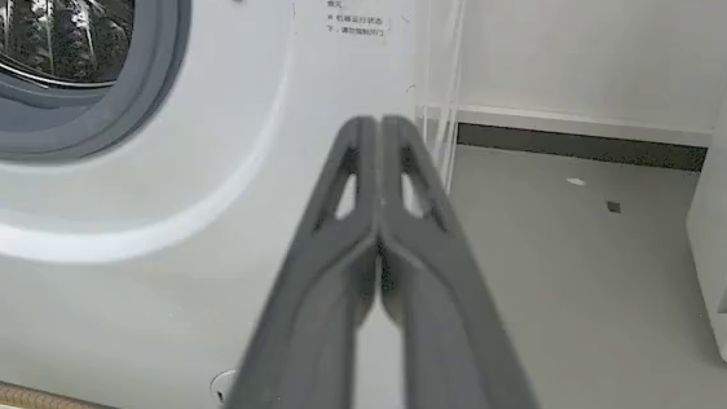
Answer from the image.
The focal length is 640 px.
Any idea how far the spot at pixel (642, 221) is from the spot at pixel (80, 172)?
A. 69.7 cm
B. 268.2 cm
C. 136.7 cm
D. 526.3 cm
A.
Depth of the spot at pixel (80, 172) from the viewer?
A. 68.7 cm
B. 150.1 cm
C. 46.4 cm
D. 101.5 cm
C.
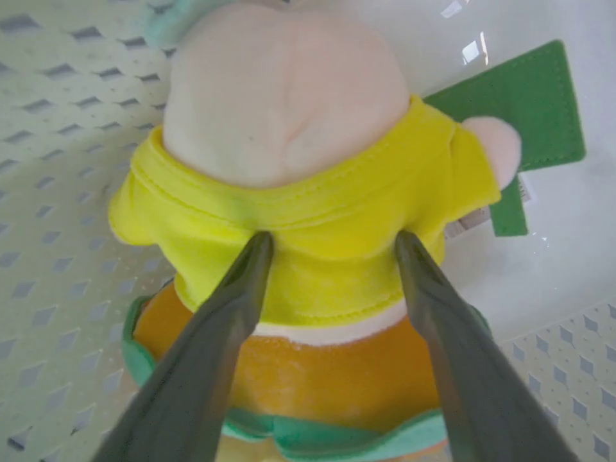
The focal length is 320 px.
Any idea how far the spot at pixel (24, 155) is from the spot at pixel (600, 88)?
A. 21.2 cm
B. 32.8 cm
A.
Depth of the spot at pixel (24, 155) from the viewer?
A. 10.6 cm
B. 5.6 cm
A.
